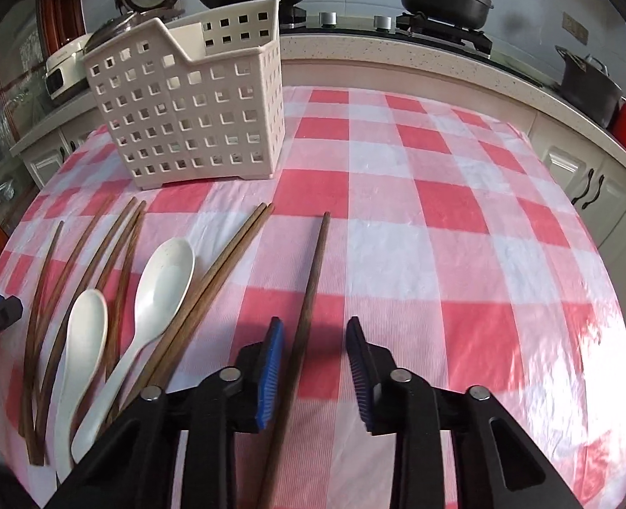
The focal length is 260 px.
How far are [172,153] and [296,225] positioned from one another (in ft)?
0.40

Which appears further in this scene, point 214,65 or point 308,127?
point 308,127

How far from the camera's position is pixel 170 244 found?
0.14 metres

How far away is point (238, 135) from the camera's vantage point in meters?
0.17

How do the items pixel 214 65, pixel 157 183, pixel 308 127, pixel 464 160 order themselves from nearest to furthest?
pixel 214 65 → pixel 157 183 → pixel 464 160 → pixel 308 127

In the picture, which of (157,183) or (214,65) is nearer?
(214,65)

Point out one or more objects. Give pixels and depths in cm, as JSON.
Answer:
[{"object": "perforated utensil holder", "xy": [192, 104], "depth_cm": 14.9}, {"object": "single chopstick", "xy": [311, 287], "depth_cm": 14.5}]

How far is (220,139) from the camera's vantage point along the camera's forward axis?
17.5cm

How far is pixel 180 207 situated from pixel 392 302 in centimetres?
17.2

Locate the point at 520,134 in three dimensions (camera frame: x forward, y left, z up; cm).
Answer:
(31.2, -35.5, 21.1)

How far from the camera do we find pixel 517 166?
0.24m

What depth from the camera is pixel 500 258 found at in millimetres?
156

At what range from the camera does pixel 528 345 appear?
11.5 cm

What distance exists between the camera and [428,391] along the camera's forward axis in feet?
0.22

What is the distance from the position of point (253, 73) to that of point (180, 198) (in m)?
0.12

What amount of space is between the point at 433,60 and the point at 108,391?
0.51 metres

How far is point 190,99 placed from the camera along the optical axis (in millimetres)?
145

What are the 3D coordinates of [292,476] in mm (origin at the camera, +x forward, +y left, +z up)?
(86, 9, -99)
